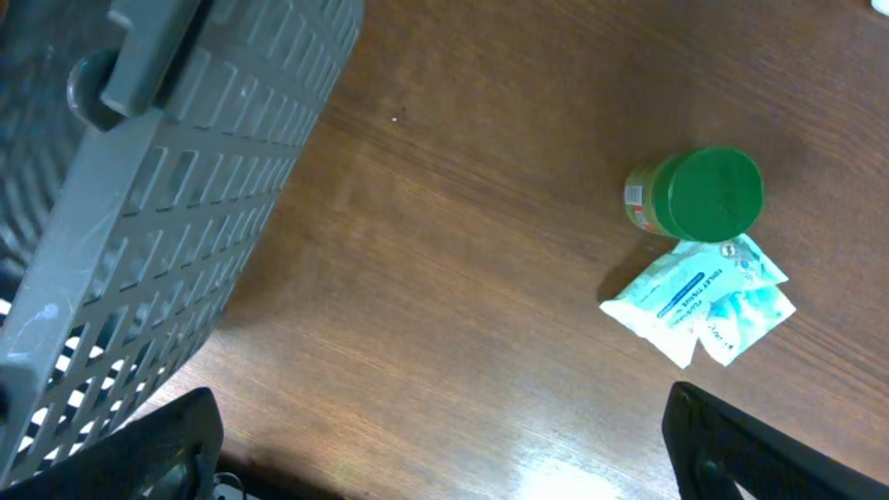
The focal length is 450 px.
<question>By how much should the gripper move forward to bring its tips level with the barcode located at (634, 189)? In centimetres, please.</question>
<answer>About 27.6 centimetres</answer>
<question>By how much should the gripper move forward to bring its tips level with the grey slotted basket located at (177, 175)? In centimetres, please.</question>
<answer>About 10.4 centimetres</answer>
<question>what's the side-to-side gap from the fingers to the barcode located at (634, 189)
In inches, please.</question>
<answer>5.9 inches to the right</answer>
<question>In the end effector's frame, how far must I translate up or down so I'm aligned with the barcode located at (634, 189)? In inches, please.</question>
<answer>1.7 inches down</answer>
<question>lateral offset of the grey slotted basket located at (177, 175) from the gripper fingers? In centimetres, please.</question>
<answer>10.8 centimetres to the left</answer>
